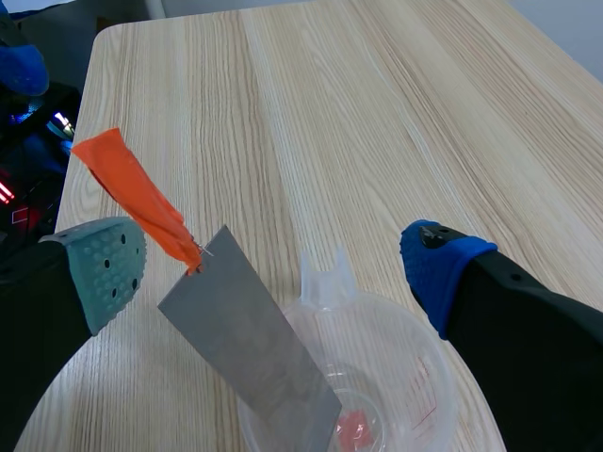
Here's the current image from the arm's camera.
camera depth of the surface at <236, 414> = 9.0 in.
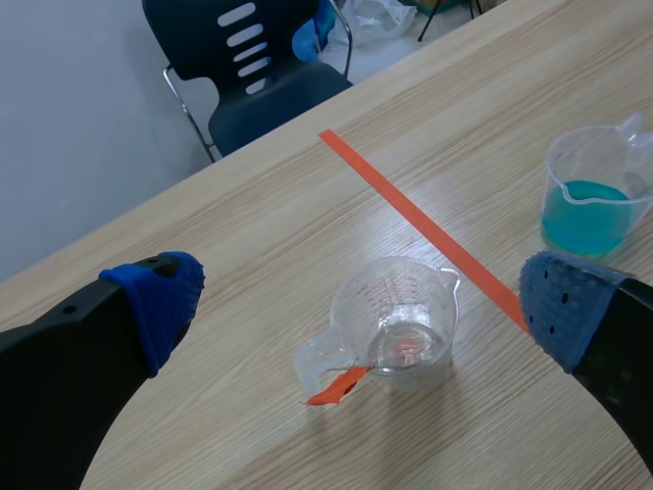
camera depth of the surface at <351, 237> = 17.5 in.
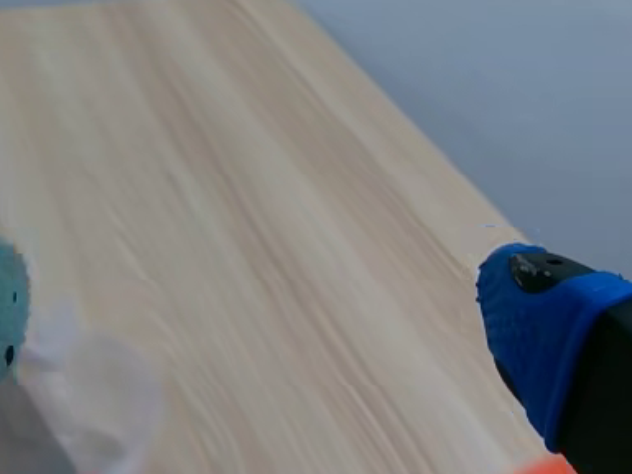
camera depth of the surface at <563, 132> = 35.9 in.
